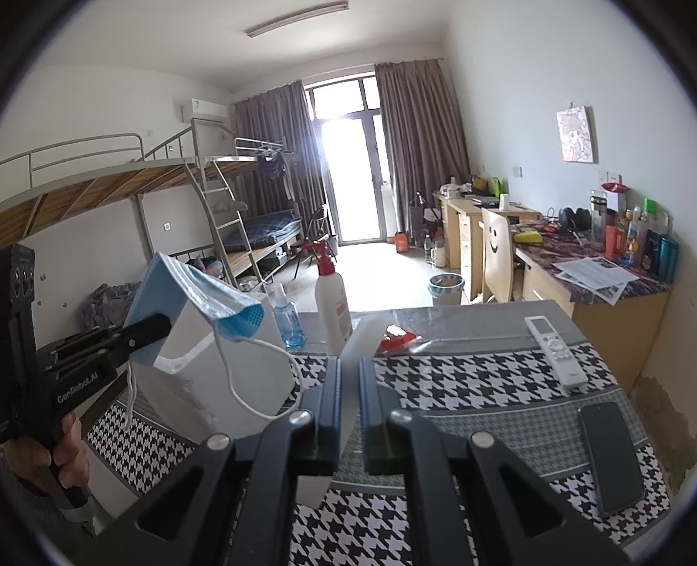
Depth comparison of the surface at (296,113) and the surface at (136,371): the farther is the surface at (296,113).
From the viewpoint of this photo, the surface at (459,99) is 2.6 meters away.
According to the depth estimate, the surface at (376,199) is 3.8 meters from the camera.
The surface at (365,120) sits 3.3 meters from the camera.
